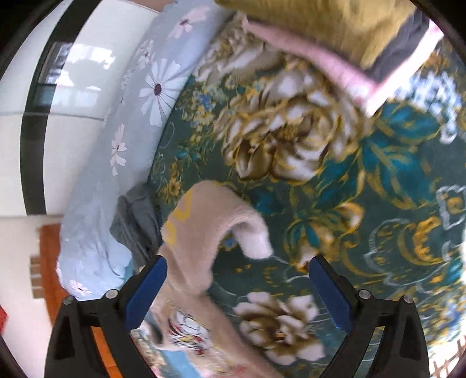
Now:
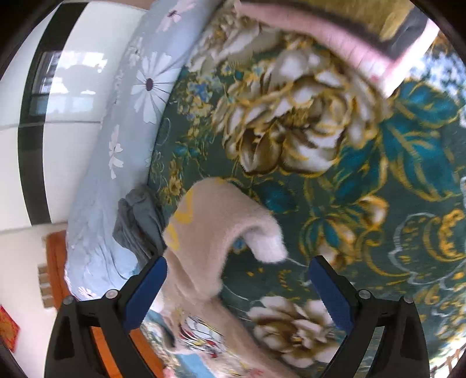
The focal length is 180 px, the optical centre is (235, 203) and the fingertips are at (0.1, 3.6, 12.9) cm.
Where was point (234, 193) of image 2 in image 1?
[229, 195]
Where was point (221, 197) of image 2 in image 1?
[217, 198]
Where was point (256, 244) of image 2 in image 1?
[246, 242]
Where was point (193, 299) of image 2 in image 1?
[184, 294]
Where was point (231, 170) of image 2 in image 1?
[227, 175]
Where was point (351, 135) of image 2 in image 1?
[334, 149]
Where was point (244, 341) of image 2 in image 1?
[230, 337]
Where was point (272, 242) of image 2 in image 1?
[260, 241]
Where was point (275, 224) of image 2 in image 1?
[263, 224]
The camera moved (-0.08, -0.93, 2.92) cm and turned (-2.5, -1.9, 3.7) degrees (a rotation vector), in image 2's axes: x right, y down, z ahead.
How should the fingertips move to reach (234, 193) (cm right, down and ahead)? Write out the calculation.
Same point in image 1: (229, 195)
Lens distortion: small
With the camera's turn undone = (229, 195) rotated by (2.5, 1.9, -3.7) degrees = (234, 187)
Shift in y = 187 - 193 = -6 px, too small to triangulate
Depth by eye ≈ 19.3 cm
Right of the camera = (x - centre x) · depth / focal length = (234 - 235) · 19.3 / 180 = -0.1 cm
Down from the camera = (y - centre y) · depth / focal length = (193 - 203) · 19.3 / 180 = -1.1 cm
From the fingertips = (right, down, depth) - fingertips = (-0.1, -1.1, 19.3) - (0.1, 3.6, 12.9) = (-0.2, -4.7, 6.4) cm
Is that point where the fingertips would close? no
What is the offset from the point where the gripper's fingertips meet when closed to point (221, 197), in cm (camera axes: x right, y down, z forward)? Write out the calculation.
Same point in image 1: (217, 198)
Lens distortion: small
With the camera's turn undone = (217, 198) rotated by (2.5, 1.9, -3.7) degrees = (222, 191)
Shift in y = 191 - 197 = -6 px, too small to triangulate
Depth by eye ≈ 19.1 cm
Right of the camera = (x - centre x) · depth / focal length = (221 - 235) · 19.1 / 180 = -1.5 cm
Down from the camera = (y - centre y) · depth / focal length = (197 - 203) · 19.1 / 180 = -0.6 cm
From the fingertips = (right, down, depth) - fingertips = (-1.5, -0.6, 19.1) - (0.1, 3.6, 12.9) = (-1.6, -4.2, 6.2) cm
Is that point where the fingertips would close? no
